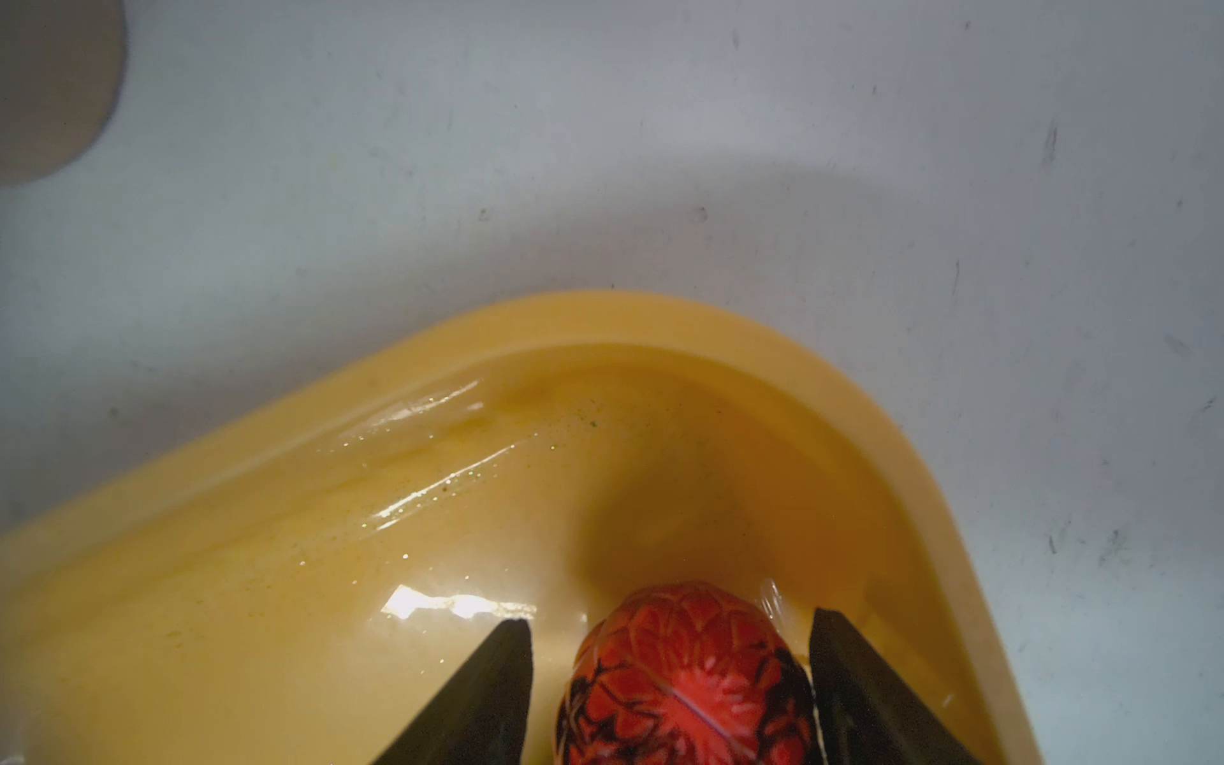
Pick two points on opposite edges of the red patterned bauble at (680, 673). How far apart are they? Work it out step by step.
True size ≈ 4.3 cm
Endpoints: (574, 673), (806, 673)
Apparent size = 806 - 574 = 232 px
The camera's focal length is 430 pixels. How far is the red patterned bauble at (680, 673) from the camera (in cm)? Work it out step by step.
Depth = focal length · true size / apparent size = 430 · 4.3 / 232 = 8.0 cm
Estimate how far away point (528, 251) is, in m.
0.114
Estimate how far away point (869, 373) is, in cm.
12.2
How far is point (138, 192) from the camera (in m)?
0.107
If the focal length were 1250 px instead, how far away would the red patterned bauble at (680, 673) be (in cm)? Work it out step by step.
Depth = focal length · true size / apparent size = 1250 · 4.3 / 232 = 23.2 cm
